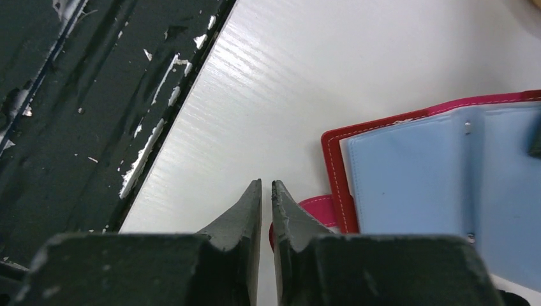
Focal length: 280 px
Prompt: Depth of the point at [111, 174] from the viewer? [millimetres] Roughly is fine.
Response: Depth: 145mm.

Prompt: Camera-to-point at [510, 158] range? [millimetres] Roughly is fine.
Response: Close to 132mm.

Prompt: What's the camera depth reading for the point at [69, 75]? [millimetres] Roughly is fine.
Response: It's roughly 138mm from the lens.

